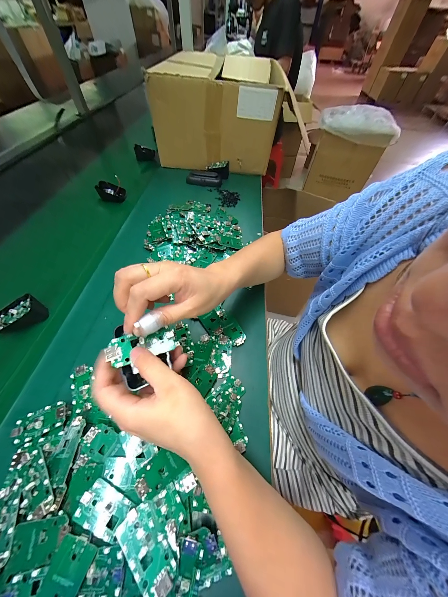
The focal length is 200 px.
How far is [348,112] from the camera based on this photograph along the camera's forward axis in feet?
5.406

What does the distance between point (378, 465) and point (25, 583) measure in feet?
1.044

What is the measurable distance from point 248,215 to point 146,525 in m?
0.595

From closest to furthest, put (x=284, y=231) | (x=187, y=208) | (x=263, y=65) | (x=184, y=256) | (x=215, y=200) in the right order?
(x=284, y=231), (x=184, y=256), (x=187, y=208), (x=215, y=200), (x=263, y=65)

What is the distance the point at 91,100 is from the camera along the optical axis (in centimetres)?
124.4

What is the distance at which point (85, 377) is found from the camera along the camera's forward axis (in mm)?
289

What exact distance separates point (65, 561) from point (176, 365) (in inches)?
7.17

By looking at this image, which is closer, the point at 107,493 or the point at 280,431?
the point at 107,493

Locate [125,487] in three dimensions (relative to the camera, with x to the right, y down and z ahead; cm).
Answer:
(-10.3, 19.6, 20.5)

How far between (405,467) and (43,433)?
1.222ft

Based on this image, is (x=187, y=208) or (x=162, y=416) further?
(x=187, y=208)

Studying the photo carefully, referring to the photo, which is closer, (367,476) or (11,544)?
(367,476)

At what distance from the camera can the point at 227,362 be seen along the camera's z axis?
30.2 centimetres

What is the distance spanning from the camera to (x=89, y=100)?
4.055ft

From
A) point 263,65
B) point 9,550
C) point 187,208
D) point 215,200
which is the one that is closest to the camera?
point 9,550

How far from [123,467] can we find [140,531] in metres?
0.055

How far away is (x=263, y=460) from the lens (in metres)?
0.242

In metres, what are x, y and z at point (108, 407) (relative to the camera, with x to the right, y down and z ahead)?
(-0.096, 0.091, 0.165)

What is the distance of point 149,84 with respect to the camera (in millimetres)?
501

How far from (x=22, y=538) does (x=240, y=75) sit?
3.837ft

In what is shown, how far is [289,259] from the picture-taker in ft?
1.039

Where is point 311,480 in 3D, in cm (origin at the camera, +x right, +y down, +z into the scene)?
(14.4, 29.8, 32.2)

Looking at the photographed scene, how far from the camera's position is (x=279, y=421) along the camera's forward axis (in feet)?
1.188
